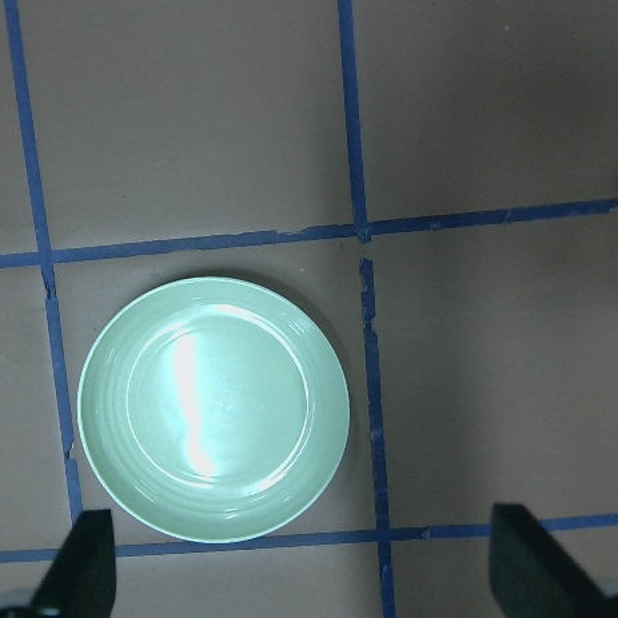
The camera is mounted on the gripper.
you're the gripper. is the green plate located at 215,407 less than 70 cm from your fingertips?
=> yes
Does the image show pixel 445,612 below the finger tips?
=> yes
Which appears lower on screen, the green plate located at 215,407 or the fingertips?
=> the fingertips
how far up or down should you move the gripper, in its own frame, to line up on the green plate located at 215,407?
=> 6.2 cm down
